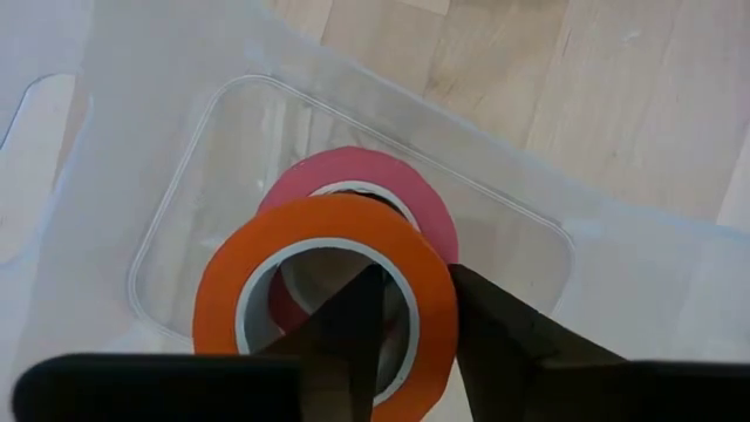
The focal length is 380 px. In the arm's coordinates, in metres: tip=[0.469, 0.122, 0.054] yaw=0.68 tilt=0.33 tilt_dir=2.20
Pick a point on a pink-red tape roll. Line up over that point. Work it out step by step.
Pink-red tape roll: at (403, 186)
Going straight down, the gripper lands at: (413, 281)
Error right in the image ≈ -0.004 m
Error up in the image ≈ 0.027 m
Image right, in the arm's axes = (cos(yaw), sin(yaw)) = (cos(0.68), sin(0.68)) = (0.778, 0.629)
Image up, in the arm's axes = (-sin(yaw), cos(yaw)) = (-0.629, 0.778)
Move = error right × image right + error up × image up = -0.004 × (0.778, 0.629) + 0.027 × (-0.629, 0.778) = (-0.020, 0.018) m
Goal = tip + move = (0.469, 0.122) + (-0.020, 0.018) = (0.449, 0.140) m
Length of the move = √((-0.020)² + 0.018²) = 0.027 m
Already lined up (within 0.02 m)? 0.027 ≥ 0.02, so no
